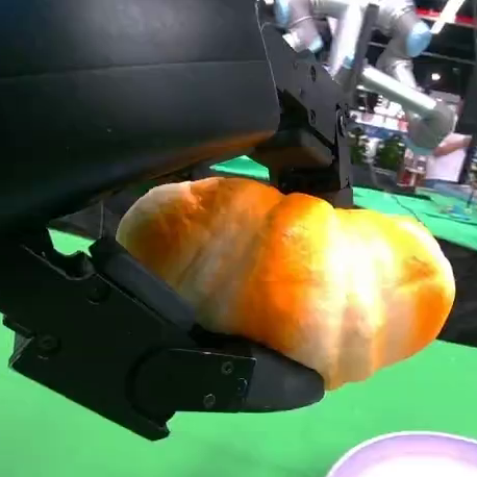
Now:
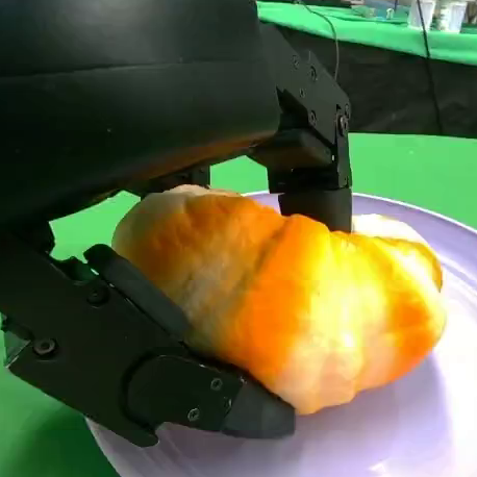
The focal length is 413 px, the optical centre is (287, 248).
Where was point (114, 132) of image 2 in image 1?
on the gripper
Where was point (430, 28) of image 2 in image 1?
out of view
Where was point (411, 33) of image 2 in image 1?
out of view
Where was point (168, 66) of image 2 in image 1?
on the gripper
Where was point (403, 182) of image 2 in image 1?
out of view
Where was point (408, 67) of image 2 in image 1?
out of view
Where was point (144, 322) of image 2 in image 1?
on the gripper
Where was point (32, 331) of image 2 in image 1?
on the gripper
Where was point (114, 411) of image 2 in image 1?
on the gripper
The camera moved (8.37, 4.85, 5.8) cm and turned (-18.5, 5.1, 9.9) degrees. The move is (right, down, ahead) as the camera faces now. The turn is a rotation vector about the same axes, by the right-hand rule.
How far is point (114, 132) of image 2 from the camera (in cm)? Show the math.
Match in image 1: it moves with the camera, so can't triangulate
Depth ~ 6.1 cm
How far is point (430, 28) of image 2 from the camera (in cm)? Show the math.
Match in image 1: out of view, so can't triangulate
Depth ~ 81.5 cm
